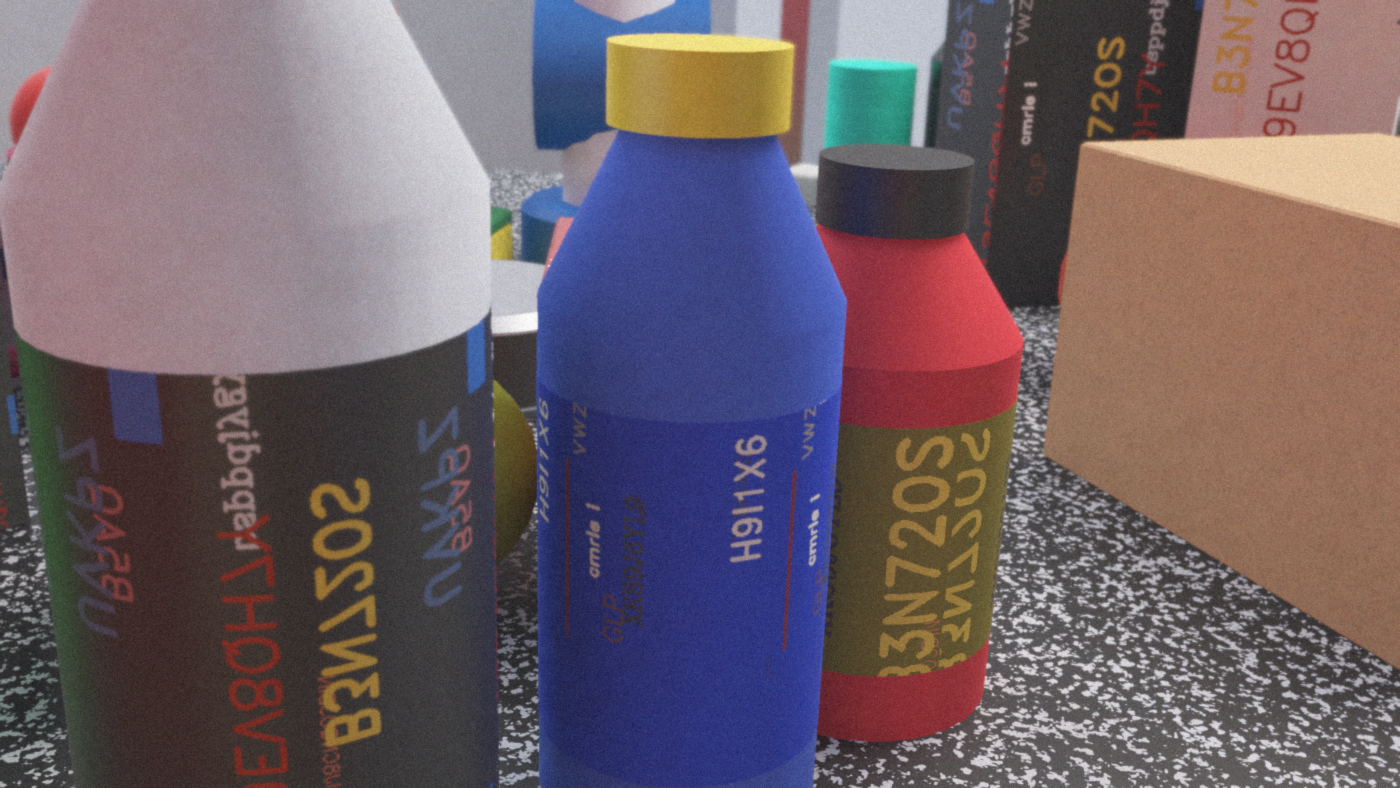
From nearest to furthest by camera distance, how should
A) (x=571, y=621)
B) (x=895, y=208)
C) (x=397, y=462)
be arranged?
1. (x=397, y=462)
2. (x=571, y=621)
3. (x=895, y=208)

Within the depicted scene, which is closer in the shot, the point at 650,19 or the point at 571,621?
the point at 571,621

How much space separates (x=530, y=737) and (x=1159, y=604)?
6.34 inches

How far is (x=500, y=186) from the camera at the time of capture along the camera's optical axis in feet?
2.708

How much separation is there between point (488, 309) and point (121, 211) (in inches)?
2.01

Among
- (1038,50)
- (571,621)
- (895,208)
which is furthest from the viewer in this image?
(1038,50)

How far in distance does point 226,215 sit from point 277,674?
0.059 metres

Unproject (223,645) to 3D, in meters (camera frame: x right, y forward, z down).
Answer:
(-0.060, 0.175, 0.032)

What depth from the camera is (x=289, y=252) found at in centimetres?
16.1

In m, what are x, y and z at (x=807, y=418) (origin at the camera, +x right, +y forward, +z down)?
(0.017, 0.225, 0.004)

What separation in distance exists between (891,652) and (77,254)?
6.73 inches

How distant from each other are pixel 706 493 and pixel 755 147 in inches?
2.17

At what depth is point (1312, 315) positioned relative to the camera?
32.8cm

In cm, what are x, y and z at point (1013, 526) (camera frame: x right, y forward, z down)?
(8.6, 38.3, 3.7)

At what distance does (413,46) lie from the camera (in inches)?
7.22

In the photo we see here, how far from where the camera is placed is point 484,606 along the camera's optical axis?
201 millimetres

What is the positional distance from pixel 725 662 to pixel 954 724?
7.7 centimetres

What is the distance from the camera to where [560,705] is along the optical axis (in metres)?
0.244

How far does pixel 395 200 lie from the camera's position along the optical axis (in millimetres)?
168

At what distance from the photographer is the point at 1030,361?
529mm

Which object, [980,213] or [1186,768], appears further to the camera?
[980,213]

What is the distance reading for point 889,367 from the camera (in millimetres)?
255

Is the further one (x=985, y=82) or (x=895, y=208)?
(x=985, y=82)
